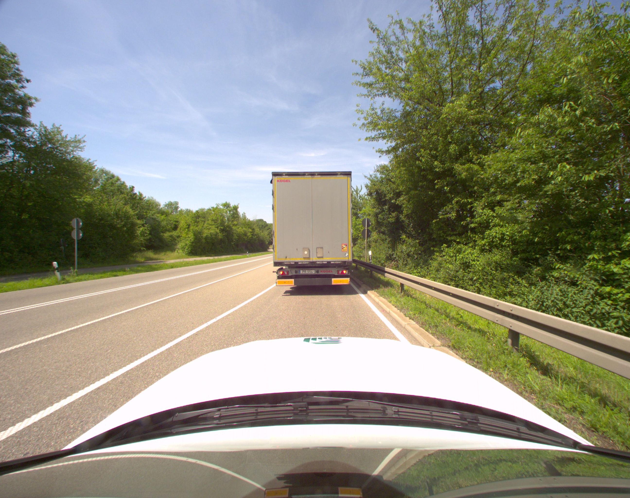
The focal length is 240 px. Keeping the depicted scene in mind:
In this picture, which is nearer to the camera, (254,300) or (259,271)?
(254,300)

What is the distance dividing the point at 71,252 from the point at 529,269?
3081 cm

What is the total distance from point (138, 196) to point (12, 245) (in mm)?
31482

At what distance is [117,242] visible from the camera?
2509 cm

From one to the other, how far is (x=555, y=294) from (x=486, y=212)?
351cm

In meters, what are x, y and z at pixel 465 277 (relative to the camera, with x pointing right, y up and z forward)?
(4.65, -0.92, 7.49)

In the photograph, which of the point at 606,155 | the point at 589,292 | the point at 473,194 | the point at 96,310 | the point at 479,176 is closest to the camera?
the point at 606,155

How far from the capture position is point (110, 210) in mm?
26159

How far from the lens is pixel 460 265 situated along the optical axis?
786cm

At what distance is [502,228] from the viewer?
6423 mm

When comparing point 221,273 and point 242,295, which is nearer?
point 242,295

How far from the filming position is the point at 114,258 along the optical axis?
24.5 metres

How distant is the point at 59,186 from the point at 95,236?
7.10 m

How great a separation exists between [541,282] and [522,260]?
60.4 inches

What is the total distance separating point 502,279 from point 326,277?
16.6 ft

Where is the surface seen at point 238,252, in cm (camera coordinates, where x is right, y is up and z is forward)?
(-2220, -133, 6461)

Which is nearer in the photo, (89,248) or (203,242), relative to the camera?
(89,248)

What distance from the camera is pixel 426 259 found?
1132 centimetres

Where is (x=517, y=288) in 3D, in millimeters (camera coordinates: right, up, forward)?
(4582, -923, 5467)

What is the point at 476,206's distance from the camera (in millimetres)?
7498

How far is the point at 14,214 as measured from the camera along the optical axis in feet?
54.4

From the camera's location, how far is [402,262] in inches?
490

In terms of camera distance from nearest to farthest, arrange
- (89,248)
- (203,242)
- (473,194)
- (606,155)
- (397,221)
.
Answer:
(606,155) < (473,194) < (397,221) < (89,248) < (203,242)
